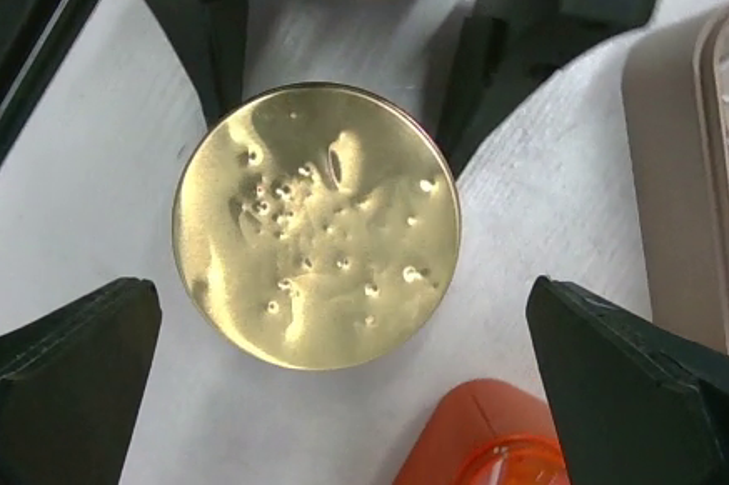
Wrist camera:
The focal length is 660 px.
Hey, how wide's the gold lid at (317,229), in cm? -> Approx. 8.0 centimeters
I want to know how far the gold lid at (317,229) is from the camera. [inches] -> Approx. 7.3 inches
